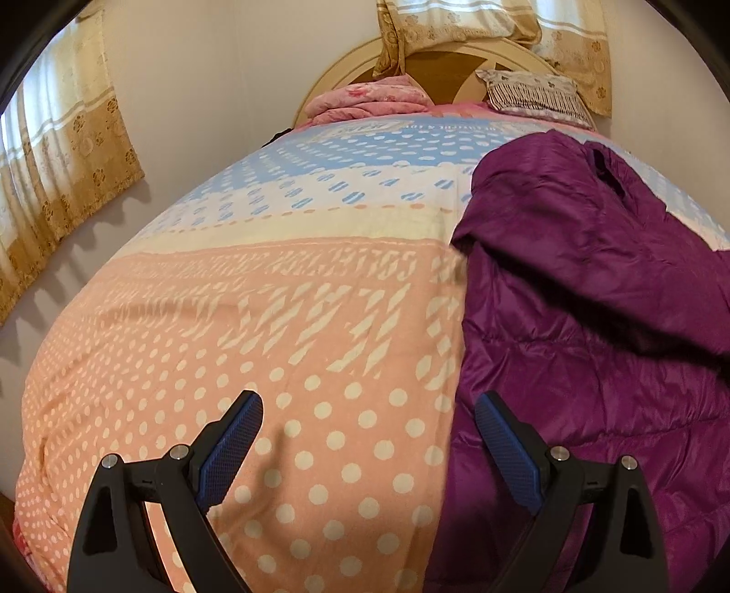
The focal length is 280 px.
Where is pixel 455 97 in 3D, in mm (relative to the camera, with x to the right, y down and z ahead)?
(505, -1245, 1202)

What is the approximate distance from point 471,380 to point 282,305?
0.481 ft

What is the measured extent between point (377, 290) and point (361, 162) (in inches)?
13.84

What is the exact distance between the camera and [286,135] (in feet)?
3.513

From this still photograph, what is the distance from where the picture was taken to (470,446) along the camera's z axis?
0.336 feet

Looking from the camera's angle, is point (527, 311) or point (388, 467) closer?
point (388, 467)

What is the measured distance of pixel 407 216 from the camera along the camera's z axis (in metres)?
0.281

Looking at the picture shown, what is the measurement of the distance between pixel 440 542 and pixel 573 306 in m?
0.144

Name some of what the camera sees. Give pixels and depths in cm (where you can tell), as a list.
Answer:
- patterned pillow (534, 94)
- pink folded quilt (370, 98): 98.8 cm

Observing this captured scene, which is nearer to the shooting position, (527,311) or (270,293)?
(527,311)

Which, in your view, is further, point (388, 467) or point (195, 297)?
point (195, 297)

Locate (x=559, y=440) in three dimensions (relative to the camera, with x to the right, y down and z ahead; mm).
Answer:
(83, 55, 92)

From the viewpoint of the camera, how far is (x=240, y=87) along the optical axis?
1401 mm

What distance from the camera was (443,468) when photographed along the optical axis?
10.9 centimetres

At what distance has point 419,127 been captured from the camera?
682mm

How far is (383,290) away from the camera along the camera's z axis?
207 millimetres

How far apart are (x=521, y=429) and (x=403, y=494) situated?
60 millimetres

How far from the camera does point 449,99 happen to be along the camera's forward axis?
48.15 inches
